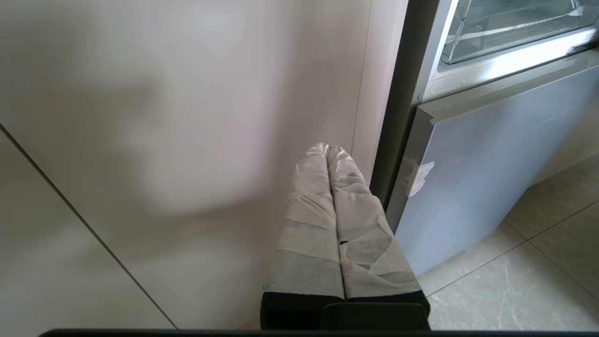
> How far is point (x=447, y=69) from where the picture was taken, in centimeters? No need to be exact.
Point (x=447, y=69) sits about 57 cm away.
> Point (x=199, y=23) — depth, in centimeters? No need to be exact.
Close to 34 cm.
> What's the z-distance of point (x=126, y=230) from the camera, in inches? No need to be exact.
About 19 in from the camera.
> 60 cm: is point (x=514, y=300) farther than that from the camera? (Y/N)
Y.
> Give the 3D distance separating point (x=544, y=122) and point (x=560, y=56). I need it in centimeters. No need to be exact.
About 15 cm apart.
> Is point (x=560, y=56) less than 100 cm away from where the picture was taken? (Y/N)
Y.
